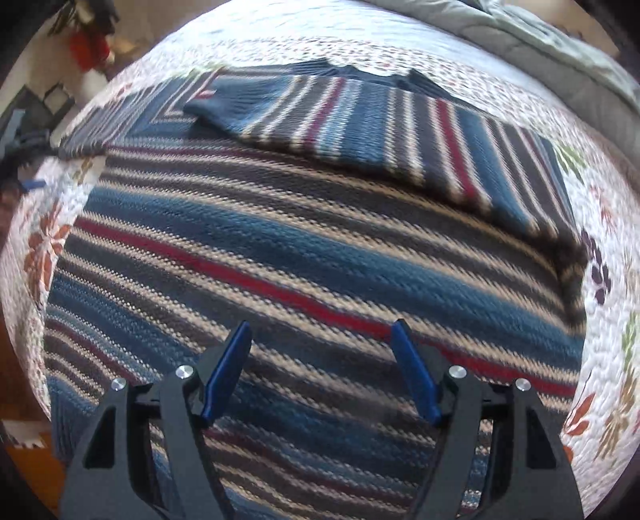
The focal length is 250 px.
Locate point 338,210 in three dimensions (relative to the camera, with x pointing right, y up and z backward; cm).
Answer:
(1.1, 3.6, -16.6)

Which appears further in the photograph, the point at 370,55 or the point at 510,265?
the point at 370,55

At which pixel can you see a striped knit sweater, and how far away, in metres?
[303, 248], 0.160 metres

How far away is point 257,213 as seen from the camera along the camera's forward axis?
0.556 ft

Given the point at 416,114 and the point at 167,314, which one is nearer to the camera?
the point at 167,314

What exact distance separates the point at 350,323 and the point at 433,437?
0.097 meters

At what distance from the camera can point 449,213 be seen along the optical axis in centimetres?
15.8

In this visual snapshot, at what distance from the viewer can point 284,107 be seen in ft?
0.633

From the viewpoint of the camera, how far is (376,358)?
13.5 centimetres

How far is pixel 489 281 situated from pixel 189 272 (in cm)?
21.3

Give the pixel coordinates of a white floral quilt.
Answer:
[616,360]

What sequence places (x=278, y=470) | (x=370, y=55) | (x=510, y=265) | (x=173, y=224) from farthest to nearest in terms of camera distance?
1. (x=370, y=55)
2. (x=173, y=224)
3. (x=510, y=265)
4. (x=278, y=470)

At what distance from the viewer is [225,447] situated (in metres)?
0.120

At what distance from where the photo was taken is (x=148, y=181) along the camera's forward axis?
192 mm

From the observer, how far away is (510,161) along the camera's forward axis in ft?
0.551

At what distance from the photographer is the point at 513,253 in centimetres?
14.5

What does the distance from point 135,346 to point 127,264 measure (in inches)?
2.83

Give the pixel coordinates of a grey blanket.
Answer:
[560,43]

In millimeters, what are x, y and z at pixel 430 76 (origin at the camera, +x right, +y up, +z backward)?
(160, 275, -258)

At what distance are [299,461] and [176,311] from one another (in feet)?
0.434
